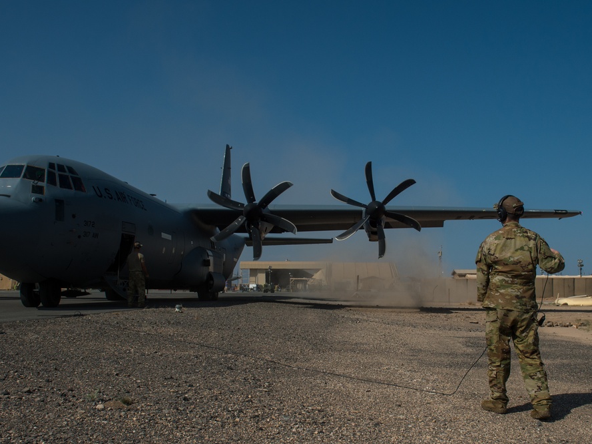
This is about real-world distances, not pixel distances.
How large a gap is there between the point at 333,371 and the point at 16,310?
10.1 metres

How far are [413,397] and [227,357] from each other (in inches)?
103

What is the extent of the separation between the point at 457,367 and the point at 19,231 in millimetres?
10407

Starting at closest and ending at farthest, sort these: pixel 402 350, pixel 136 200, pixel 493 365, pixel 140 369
1. pixel 493 365
2. pixel 140 369
3. pixel 402 350
4. pixel 136 200

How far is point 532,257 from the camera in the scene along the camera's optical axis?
4.75 meters

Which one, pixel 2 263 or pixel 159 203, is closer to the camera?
pixel 2 263

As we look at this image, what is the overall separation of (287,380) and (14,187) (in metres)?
10.1

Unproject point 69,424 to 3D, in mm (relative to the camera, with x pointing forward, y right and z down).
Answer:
(3521, -1686, 1508)

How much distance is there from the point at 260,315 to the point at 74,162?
7.52 meters

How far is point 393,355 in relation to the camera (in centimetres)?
749

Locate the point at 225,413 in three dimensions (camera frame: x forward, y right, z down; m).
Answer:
(4.01, -0.59, 1.61)

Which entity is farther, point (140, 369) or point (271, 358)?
point (271, 358)

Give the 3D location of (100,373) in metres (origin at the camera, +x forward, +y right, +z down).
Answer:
(5.05, -2.09, 1.61)

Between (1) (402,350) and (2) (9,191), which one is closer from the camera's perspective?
(1) (402,350)

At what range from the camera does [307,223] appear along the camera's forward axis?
22892mm

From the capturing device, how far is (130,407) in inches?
158

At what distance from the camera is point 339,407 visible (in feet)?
14.4

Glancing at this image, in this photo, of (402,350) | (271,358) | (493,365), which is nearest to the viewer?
(493,365)

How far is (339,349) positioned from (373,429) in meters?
4.12

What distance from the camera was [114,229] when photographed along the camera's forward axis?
14.8 m

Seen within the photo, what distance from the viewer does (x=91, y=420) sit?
363 centimetres

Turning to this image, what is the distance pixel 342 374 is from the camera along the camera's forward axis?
5881 millimetres

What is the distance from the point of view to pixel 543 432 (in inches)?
154
